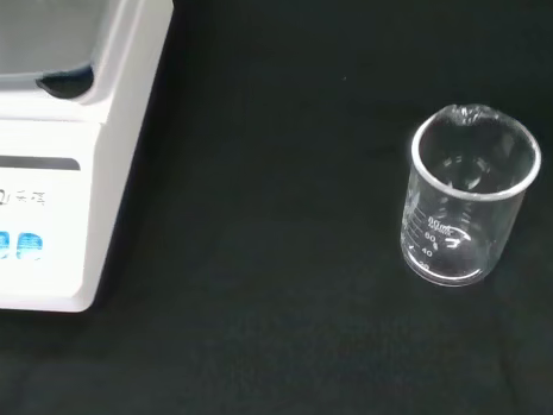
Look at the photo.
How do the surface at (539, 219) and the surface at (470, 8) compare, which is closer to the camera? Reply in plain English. That would be the surface at (539, 219).
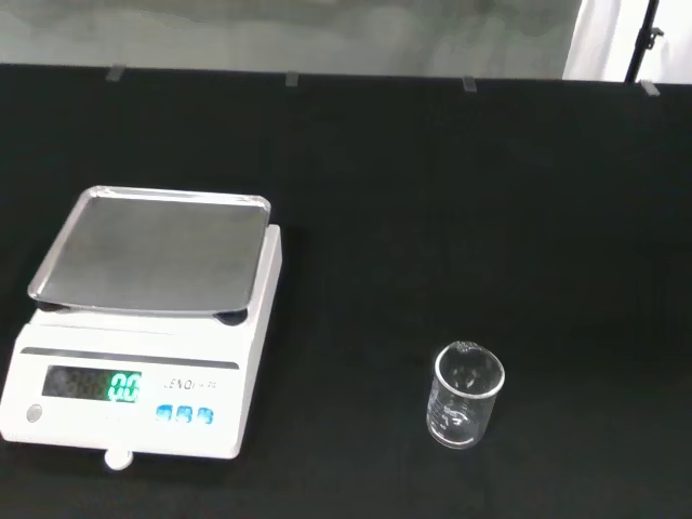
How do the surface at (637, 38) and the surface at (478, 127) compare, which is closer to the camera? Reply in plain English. That would be the surface at (478, 127).
